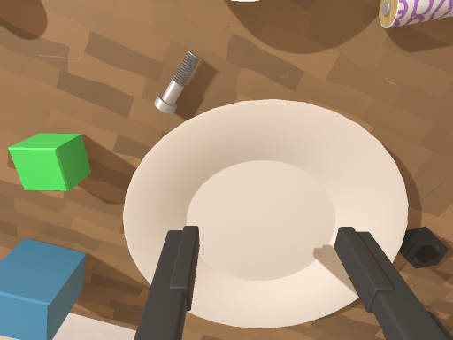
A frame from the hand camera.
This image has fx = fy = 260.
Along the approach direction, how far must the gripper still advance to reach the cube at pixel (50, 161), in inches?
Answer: approximately 1.7 in
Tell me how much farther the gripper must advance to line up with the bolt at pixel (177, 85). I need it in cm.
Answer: approximately 6.0 cm
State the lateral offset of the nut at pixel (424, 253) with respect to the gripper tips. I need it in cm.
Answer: 13.1 cm to the right
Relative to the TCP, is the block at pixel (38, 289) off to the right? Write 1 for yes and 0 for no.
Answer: 0
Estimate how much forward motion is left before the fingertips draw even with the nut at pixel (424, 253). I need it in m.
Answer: approximately 0.057 m
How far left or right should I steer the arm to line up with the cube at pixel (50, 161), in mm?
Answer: 119 mm to the left
